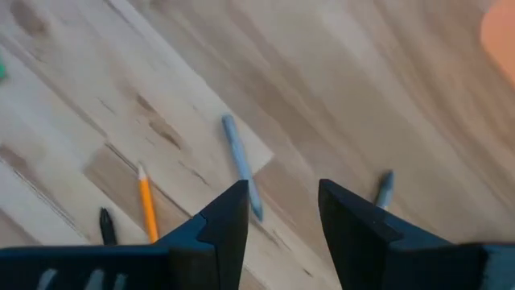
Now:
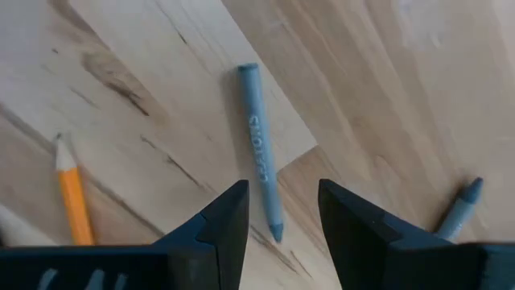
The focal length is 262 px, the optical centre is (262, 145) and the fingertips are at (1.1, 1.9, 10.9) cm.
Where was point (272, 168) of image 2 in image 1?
[247, 173]
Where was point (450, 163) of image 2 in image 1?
[370, 165]
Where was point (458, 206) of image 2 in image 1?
[382, 193]
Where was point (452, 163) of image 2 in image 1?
[371, 164]
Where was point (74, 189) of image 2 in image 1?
[146, 192]
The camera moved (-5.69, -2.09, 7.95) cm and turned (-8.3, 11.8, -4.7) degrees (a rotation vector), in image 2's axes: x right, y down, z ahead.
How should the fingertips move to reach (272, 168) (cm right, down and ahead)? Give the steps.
Same point in image 1: (247, 173)
Lens distortion: small
Without the rotation = (247, 173) rotated by (8.3, -11.8, 4.7) degrees = (191, 132)
Shift in x = 191 − 272 = -81 px
Pixels from centre = 191 − 262 = -71 px
Depth = (focal length × move right − pixels from centre × move ahead) / shift = (262 × (-5.69) − (-71) × 7.95) / (-81) = (-1490.78 − (-564.45)) / (-81) = -926.33 / (-81) = 11.4 cm
Right of the camera = (x − centre x) × depth / focal length = (272 − 262) × 11.4 / 262 = 0.4 cm
Down from the camera = (y − centre y) × depth / focal length = (168 − 145) × 11.4 / 262 = 1.0 cm
From the fingertips = (right, down, depth) − fingertips = (0.4, 1.0, 11.4) − (1.1, 1.9, 10.9) = (-0.7, -0.9, 0.5) cm
If I closed now, would that point be between the fingertips? maybe
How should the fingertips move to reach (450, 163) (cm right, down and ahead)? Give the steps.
Same point in image 1: (370, 165)
Lens distortion: small
Without the rotation = (370, 165) rotated by (8.3, -11.8, 4.7) degrees = (311, 133)
Shift in x = 311 − 450 = -139 px
Pixels from centre = 311 − 262 = 49 px
Depth = (focal length × move right − pixels from centre × move ahead) / shift = (262 × (-5.69) − 49 × 7.95) / (-139) = (-1490.78 − 389.55) / (-139) = -1880.33 / (-139) = 13.5 cm
Right of the camera = (x − centre x) × depth / focal length = (450 − 262) × 13.5 / 262 = 9.7 cm
Down from the camera = (y − centre y) × depth / focal length = (163 − 145) × 13.5 / 262 = 0.9 cm
From the fingertips = (right, down, depth) − fingertips = (9.7, 0.9, 13.5) − (1.1, 1.9, 10.9) = (8.6, -1.0, 2.6) cm
If I closed now, would that point be between the fingertips? no
